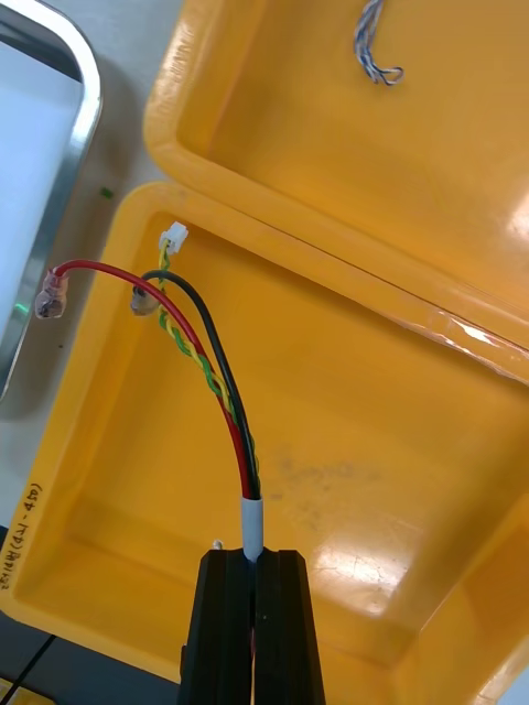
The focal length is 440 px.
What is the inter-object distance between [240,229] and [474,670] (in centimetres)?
33.3

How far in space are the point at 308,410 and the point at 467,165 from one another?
18.4 centimetres

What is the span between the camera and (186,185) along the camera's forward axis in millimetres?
209

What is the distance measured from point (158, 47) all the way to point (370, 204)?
15.6 cm

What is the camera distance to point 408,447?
31.2 cm

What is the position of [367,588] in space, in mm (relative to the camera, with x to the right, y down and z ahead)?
(91, 191, 348)

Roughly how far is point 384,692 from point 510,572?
150 mm

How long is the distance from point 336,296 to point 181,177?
4.99 inches

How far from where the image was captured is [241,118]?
25.8cm

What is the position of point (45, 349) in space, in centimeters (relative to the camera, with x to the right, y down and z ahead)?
(-14.9, -0.2, 30.8)

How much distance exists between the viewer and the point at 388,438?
31.1cm

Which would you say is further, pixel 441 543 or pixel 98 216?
pixel 441 543

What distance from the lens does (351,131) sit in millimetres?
256

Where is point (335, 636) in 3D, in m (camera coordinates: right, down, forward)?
(0.068, 0.240, 0.364)

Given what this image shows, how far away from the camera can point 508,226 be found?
0.872ft

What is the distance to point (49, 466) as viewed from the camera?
0.847 ft

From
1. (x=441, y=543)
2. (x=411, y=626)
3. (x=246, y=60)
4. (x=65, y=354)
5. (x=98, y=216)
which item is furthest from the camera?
(x=411, y=626)

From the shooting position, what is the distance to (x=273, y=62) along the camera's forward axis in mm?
249

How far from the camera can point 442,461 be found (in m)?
0.313

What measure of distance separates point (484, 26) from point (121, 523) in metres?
0.406

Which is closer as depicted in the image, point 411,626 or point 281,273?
point 281,273

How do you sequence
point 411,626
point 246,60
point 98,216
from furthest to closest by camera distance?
1. point 411,626
2. point 98,216
3. point 246,60

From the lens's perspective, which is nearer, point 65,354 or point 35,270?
point 35,270
